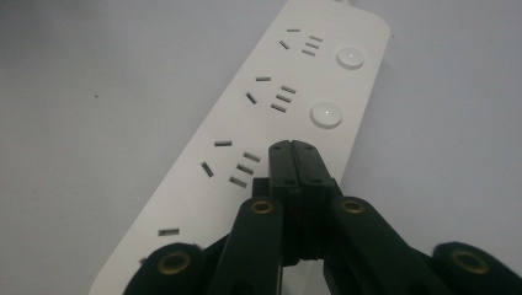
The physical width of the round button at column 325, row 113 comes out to 15 millimetres.
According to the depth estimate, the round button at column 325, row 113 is 128 millimetres from the camera.
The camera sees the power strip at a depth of 135 millimetres.
